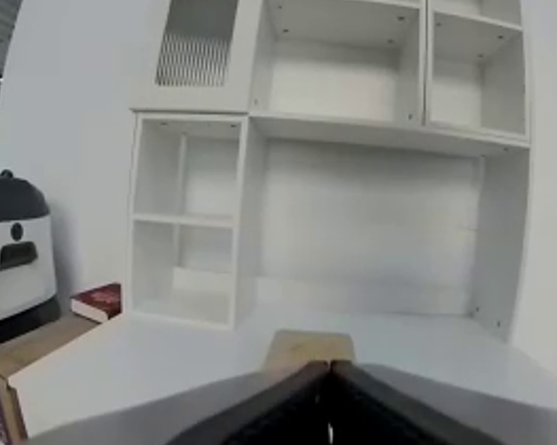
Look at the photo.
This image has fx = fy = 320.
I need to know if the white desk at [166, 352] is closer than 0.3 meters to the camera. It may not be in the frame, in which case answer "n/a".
no
